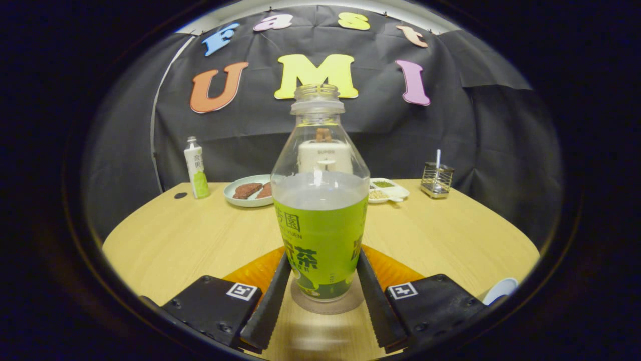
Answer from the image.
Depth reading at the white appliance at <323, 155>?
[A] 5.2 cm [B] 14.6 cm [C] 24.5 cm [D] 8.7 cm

D

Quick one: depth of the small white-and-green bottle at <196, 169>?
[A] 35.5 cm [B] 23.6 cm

A

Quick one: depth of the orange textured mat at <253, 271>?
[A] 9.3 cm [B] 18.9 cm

A

